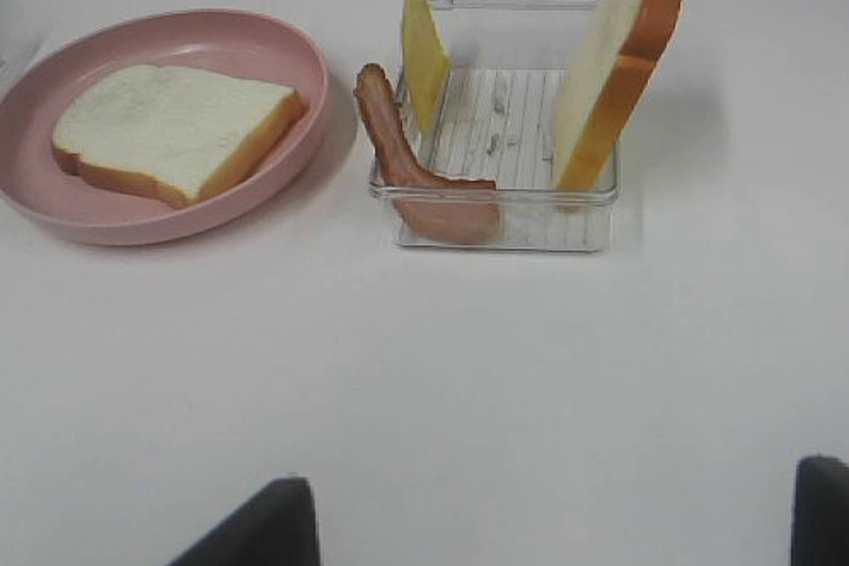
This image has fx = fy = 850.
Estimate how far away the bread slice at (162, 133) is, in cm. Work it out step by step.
Real size ≈ 13.0 cm
Endpoints: (62, 114), (267, 153)
Size in pixels = √((267 - 62)² + (153 - 114)²) = 209 px
Distance from the camera = focal length · real size / size in pixels = 850 · 13.0 / 209 = 52.9 cm
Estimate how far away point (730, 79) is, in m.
0.572
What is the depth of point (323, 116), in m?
0.521
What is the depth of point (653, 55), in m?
0.418
